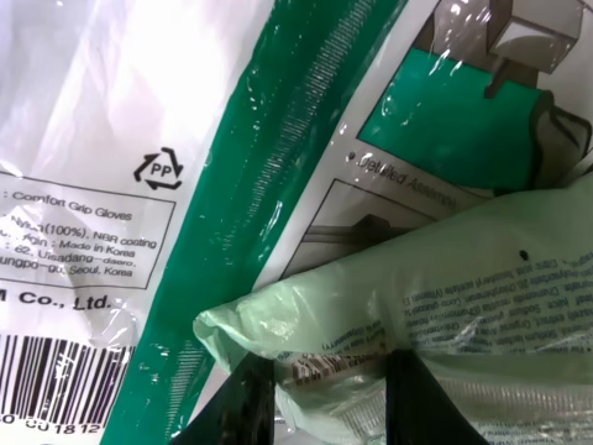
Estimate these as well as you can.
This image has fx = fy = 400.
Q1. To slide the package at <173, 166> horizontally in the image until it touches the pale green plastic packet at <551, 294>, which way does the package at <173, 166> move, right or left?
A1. Right.

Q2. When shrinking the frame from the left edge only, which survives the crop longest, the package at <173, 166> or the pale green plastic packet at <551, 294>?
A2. The pale green plastic packet.

